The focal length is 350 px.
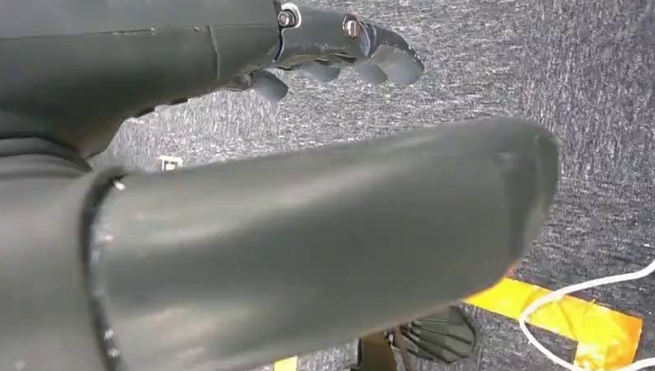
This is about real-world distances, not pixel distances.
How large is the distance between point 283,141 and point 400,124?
23.0 centimetres

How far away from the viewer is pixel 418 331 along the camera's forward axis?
0.51 meters

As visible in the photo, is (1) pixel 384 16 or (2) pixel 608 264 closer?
(2) pixel 608 264

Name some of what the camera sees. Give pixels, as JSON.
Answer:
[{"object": "white cable", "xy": [631, 273]}]

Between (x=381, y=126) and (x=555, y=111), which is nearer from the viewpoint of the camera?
(x=555, y=111)

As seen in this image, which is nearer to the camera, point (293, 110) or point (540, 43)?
point (540, 43)

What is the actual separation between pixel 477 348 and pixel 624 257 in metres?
0.21

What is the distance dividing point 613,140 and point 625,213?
85mm

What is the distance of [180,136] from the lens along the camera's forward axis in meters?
0.81

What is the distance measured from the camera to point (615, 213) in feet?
1.30

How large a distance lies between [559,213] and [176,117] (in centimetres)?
77.0

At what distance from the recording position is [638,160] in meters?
0.39

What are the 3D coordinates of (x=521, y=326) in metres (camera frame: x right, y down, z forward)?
(0.251, 0.182, 0.447)

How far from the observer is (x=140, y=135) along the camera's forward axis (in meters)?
0.90

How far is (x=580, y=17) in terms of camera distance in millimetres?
406

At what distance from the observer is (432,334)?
1.639 feet

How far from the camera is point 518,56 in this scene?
0.44m

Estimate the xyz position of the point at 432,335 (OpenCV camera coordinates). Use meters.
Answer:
(0.150, 0.215, 0.499)
